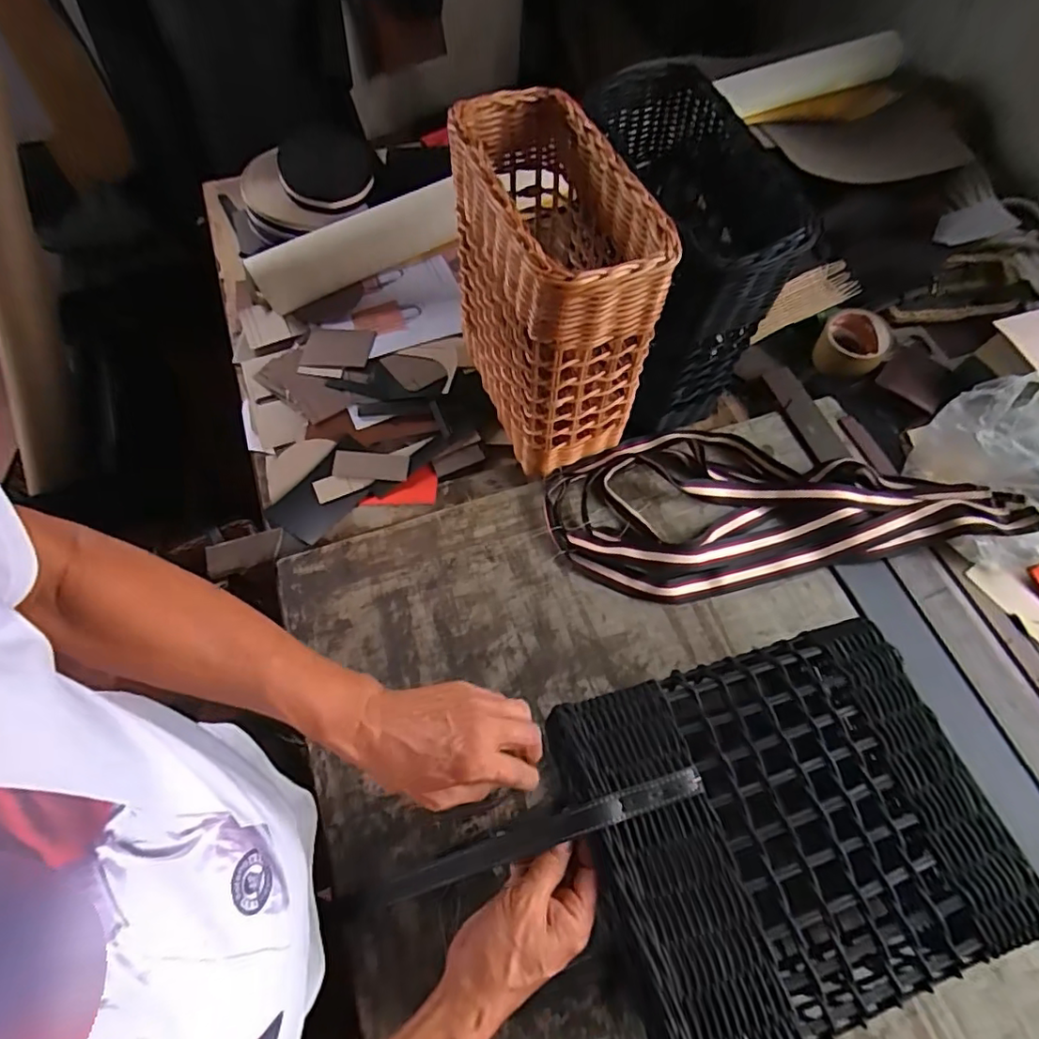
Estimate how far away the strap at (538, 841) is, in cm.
44.8
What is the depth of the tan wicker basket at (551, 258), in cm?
61.7
